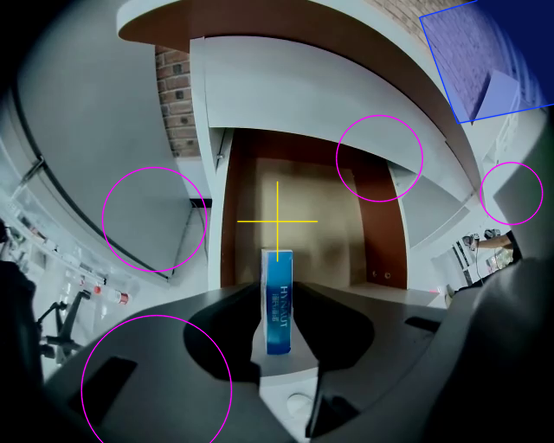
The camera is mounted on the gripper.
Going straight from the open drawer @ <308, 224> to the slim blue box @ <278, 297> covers 176 millimetres.
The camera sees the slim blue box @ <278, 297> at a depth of 95 millimetres.
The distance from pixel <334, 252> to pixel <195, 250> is 760 millimetres.
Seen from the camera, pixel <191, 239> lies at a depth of 729 millimetres.
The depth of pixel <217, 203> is 136 millimetres.
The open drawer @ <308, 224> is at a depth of 252 millimetres.
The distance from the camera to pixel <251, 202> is 240 millimetres.
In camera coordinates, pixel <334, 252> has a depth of 248 millimetres.
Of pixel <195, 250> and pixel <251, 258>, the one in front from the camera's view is pixel <251, 258>.
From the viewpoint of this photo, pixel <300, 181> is 267 millimetres away.
